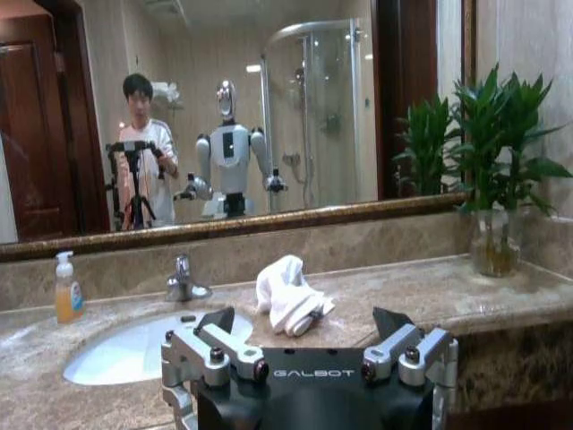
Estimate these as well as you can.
(1) I'd like the distance from the camera to pixel column 81, row 67. Use inches.
Solution: 84.7
(2) Depth ordering question: pixel column 241, row 44 in front of pixel column 168, row 286 relative to the camera?
Solution: No.
(3) Estimate the distance from the camera to pixel column 112, row 292. Use inches.
Solution: 39.1
(4) distance camera pixel column 392, row 288
Use inches.
Solution: 31.7
(5) the depth at pixel column 64, row 186 (inches)?
Solution: 85.1
(6) Please tell me the depth of pixel column 503, row 334 as seen from the camera. Use inches.
Solution: 25.8
